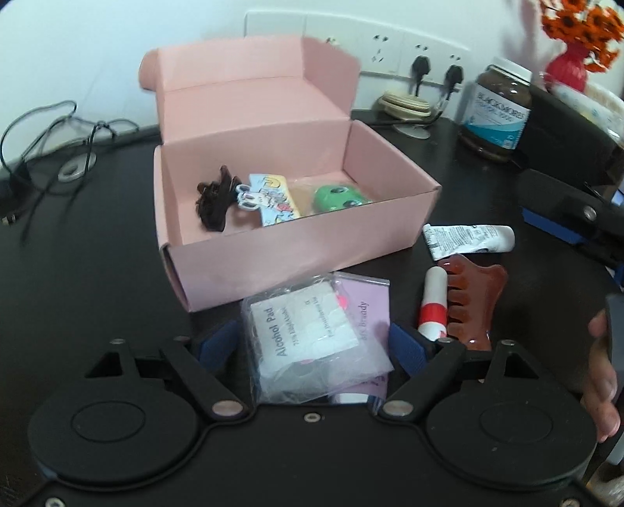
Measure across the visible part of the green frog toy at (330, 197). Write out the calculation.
Real span: about 3.8 cm
Edges: (313, 201), (360, 192)
Apparent span = sqrt((360 - 313)^2 + (201 - 192)^2) = 48 px
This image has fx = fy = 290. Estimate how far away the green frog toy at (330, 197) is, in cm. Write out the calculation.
Depth = focal length * real span / apparent span = 290 * 3.8 / 48 = 23.0 cm
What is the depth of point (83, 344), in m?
0.14
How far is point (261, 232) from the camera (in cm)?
14.2
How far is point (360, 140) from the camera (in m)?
0.25
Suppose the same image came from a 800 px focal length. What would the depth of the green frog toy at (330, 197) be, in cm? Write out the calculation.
Depth = focal length * real span / apparent span = 800 * 3.8 / 48 = 63.3 cm
